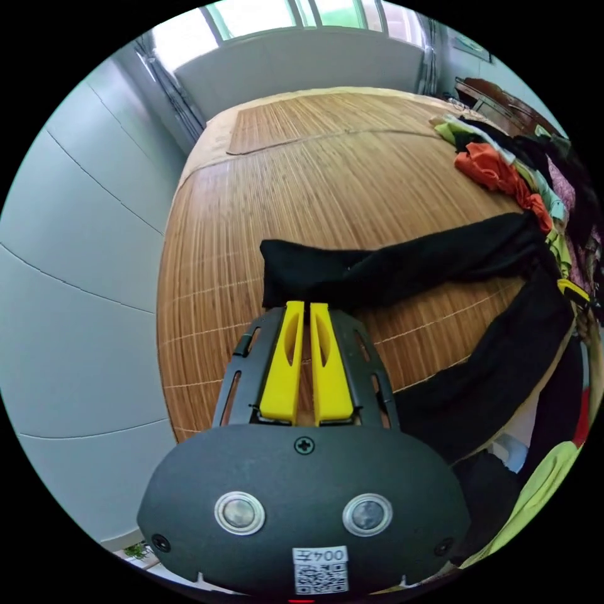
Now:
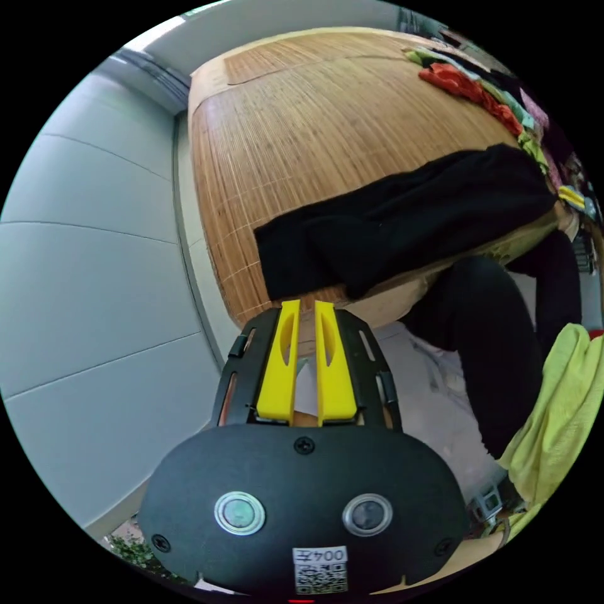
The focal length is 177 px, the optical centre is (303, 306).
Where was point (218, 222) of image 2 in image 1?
[178, 405]
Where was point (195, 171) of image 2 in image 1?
[157, 298]
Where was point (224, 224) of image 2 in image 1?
[185, 414]
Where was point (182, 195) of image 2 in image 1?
hidden
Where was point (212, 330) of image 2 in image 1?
hidden
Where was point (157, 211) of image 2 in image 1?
[146, 274]
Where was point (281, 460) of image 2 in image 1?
on the gripper
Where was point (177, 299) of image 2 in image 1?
[152, 380]
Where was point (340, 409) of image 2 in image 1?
on the gripper
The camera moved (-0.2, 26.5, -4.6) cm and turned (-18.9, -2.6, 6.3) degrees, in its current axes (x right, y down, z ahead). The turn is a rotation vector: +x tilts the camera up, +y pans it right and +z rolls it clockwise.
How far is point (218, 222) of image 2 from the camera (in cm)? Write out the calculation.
Match in image 1: (178, 405)
Lens distortion: too large to triangulate
Estimated depth ≈ 30.8 cm
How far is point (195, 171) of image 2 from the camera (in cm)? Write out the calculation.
Match in image 1: (157, 298)
Lens distortion: too large to triangulate
Estimated depth ≈ 31.9 cm
